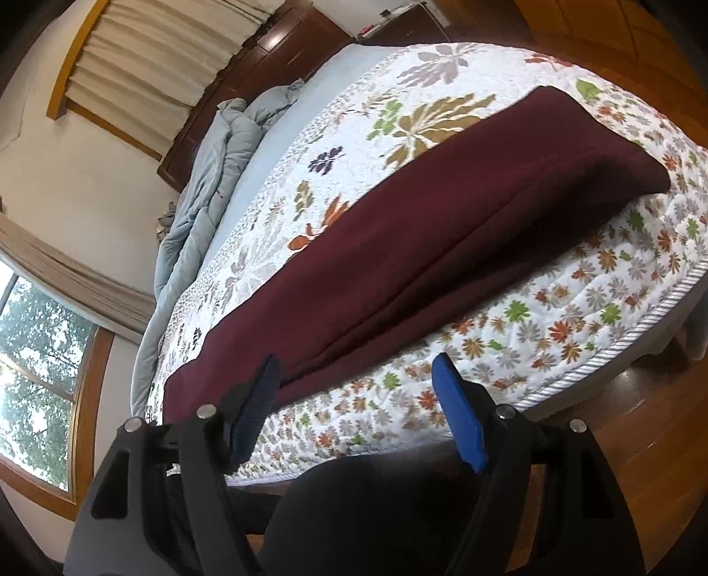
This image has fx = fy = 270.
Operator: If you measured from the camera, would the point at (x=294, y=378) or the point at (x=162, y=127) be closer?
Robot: the point at (x=294, y=378)
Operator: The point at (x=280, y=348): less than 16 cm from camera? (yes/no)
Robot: no
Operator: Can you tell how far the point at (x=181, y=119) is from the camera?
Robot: 138.0 cm
